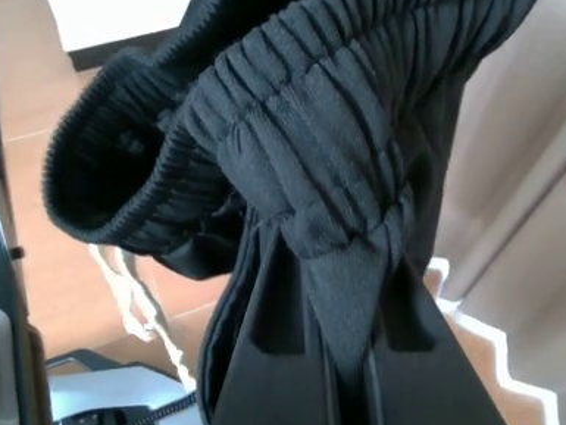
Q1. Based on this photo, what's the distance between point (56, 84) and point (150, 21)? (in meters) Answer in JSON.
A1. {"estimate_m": 0.42}

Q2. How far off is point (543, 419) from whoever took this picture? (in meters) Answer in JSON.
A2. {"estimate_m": 1.18}

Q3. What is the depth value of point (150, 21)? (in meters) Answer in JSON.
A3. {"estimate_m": 1.80}

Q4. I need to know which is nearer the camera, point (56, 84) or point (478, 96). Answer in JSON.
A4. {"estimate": "point (478, 96)"}

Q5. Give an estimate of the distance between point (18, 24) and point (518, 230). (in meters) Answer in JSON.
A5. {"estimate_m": 2.02}

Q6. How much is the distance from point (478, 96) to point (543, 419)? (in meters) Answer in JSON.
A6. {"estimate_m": 0.84}

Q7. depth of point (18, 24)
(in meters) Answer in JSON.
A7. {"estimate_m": 1.96}

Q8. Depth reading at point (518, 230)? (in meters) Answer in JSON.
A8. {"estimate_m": 1.00}

